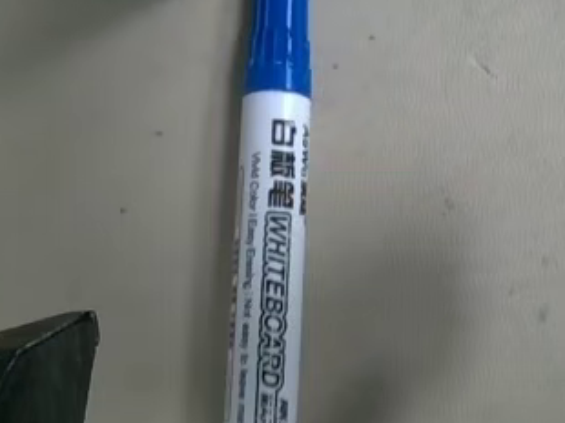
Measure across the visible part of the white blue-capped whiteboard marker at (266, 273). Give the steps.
Physical size: about 1.2 cm
Opposite edges: (238, 272), (304, 276)
Size in pixels = sqrt((304 - 238)^2 + (276 - 272)^2) = 66 px
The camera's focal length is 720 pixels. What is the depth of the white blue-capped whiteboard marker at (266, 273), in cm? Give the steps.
Distance from the camera = focal length * physical size / size in pixels = 720 * 1.2 / 66 = 13.1 cm
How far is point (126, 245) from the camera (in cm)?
14.5
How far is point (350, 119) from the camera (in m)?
0.138
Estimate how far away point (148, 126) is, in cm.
14.7
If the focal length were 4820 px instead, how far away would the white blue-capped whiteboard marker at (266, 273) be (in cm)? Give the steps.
Distance from the camera = focal length * physical size / size in pixels = 4820 * 1.2 / 66 = 87.6 cm
